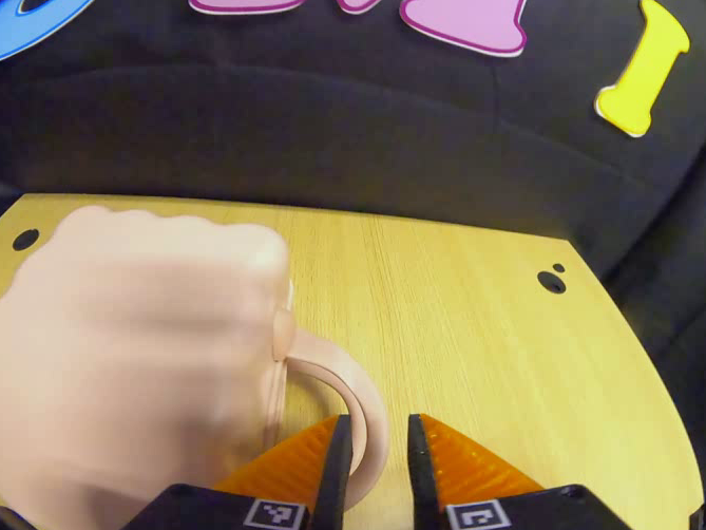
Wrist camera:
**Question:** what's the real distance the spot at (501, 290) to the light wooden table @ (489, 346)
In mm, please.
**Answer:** The segment joining the spot at (501, 290) and the light wooden table @ (489, 346) has a length of 117mm.

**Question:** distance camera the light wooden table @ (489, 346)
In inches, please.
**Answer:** The camera sees the light wooden table @ (489, 346) at a depth of 15.0in.

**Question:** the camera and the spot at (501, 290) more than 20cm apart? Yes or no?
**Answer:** Yes.

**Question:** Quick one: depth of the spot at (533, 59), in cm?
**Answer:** Seen from the camera, the spot at (533, 59) lies at a depth of 27.6cm.

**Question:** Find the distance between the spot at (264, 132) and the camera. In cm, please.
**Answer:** Measured from the camera, the spot at (264, 132) is 36.4cm away.

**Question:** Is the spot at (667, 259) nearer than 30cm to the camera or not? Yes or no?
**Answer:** No.

